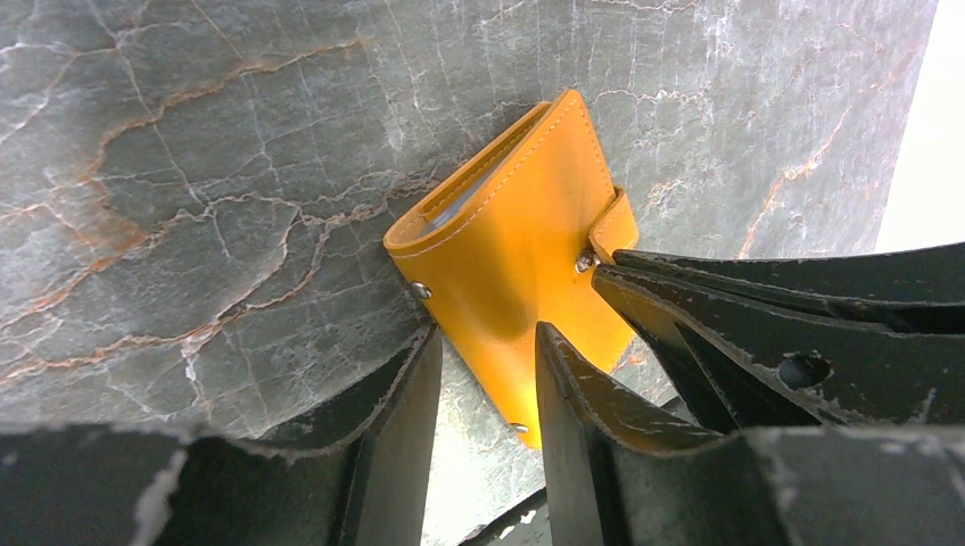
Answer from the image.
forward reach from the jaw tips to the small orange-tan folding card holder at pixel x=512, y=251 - 12 mm
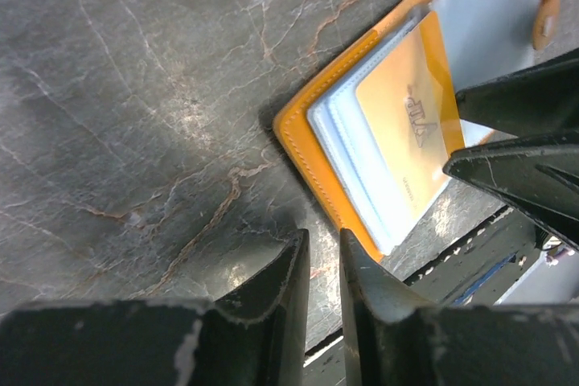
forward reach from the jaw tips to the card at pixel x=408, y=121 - 41 mm
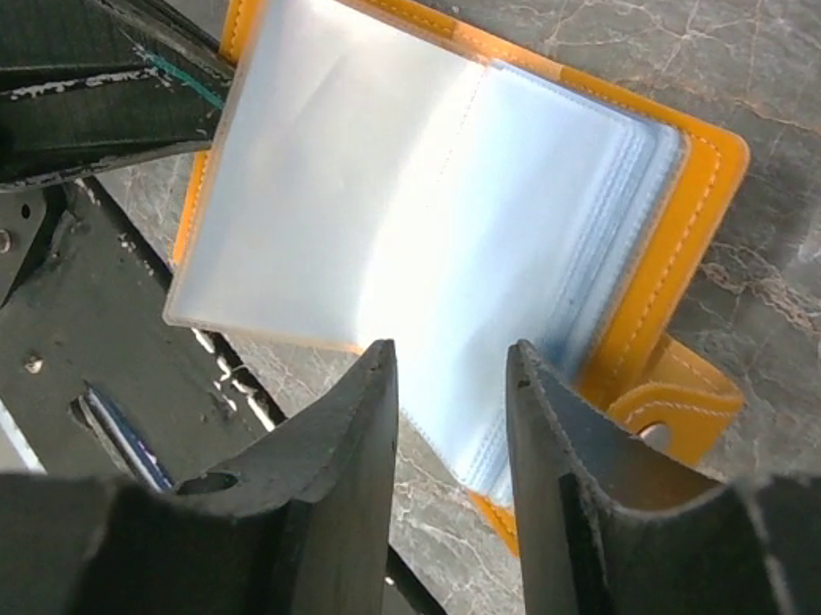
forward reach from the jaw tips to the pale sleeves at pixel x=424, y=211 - 46 mm
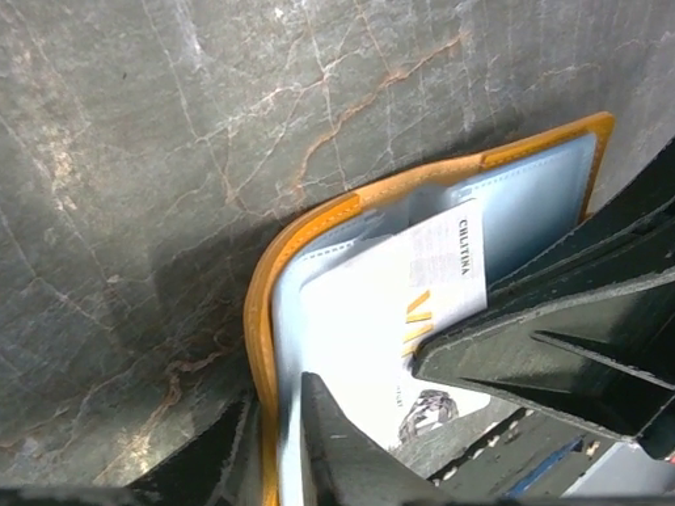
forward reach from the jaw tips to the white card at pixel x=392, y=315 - 21 mm
